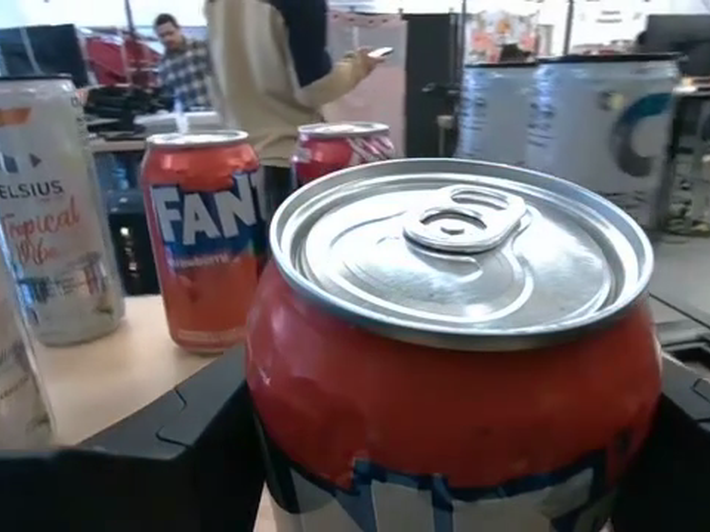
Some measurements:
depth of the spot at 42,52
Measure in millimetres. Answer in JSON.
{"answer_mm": 2862}

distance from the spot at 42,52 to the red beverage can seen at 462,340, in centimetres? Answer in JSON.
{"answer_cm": 359.7}

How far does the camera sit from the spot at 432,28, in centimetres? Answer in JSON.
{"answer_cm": 446.4}

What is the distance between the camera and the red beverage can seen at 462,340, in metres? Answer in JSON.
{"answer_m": 0.056}

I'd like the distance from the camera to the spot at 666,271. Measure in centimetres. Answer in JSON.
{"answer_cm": 289.3}

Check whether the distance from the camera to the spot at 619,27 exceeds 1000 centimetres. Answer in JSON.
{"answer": false}

